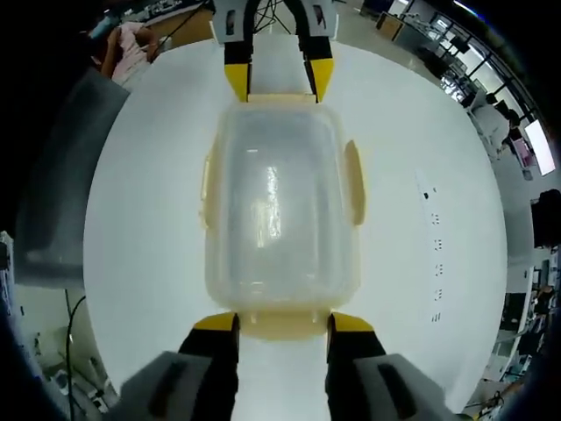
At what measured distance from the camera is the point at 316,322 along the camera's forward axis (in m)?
0.11

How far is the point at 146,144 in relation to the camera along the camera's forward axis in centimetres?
21.0

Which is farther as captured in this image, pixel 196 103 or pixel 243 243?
pixel 196 103

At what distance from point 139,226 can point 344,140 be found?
30.7 cm

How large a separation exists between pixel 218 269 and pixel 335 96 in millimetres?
324

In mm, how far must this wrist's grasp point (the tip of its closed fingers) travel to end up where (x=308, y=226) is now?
80

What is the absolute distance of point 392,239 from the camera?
0.22m

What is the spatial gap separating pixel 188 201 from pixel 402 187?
11.85 inches

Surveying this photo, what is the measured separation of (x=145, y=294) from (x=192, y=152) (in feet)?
0.65

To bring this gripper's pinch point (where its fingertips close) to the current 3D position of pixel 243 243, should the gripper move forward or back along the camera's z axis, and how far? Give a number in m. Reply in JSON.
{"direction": "forward", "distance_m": 0.050}

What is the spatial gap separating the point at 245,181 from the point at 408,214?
0.765ft

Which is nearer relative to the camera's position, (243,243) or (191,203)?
(243,243)

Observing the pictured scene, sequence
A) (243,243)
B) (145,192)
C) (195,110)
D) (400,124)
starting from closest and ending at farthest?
(243,243), (145,192), (195,110), (400,124)

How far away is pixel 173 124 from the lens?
0.22m

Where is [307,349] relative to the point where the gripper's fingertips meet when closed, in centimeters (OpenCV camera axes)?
(2.0, 9.4, 5.6)

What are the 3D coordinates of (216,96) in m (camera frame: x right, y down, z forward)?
(-0.107, -0.212, 0.234)

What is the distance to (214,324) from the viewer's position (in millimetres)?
87

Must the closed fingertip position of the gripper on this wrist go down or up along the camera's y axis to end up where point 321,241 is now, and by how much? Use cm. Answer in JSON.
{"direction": "up", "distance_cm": 3.9}

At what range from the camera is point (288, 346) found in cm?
18.3

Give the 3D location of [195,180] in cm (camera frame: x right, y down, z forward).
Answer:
(-10.8, -5.6, 20.7)

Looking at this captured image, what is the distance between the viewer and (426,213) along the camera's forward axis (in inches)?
9.13

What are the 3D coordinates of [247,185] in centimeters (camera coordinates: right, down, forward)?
(-3.7, -4.3, 19.6)

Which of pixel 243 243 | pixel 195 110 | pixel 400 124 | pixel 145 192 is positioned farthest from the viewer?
pixel 400 124

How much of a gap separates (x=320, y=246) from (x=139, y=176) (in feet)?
0.85

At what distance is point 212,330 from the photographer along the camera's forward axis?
0.08 metres

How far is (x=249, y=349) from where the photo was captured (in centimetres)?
17.9

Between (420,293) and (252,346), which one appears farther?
(420,293)
